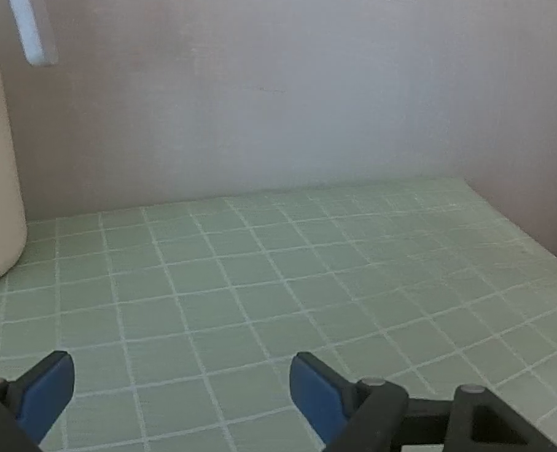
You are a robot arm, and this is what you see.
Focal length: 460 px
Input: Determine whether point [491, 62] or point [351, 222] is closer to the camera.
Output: point [351, 222]
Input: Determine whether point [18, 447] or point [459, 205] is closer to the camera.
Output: point [18, 447]
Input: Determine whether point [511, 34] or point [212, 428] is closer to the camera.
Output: point [212, 428]
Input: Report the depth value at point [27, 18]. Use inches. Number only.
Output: 8.2
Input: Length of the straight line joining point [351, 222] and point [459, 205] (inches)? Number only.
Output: 5.5
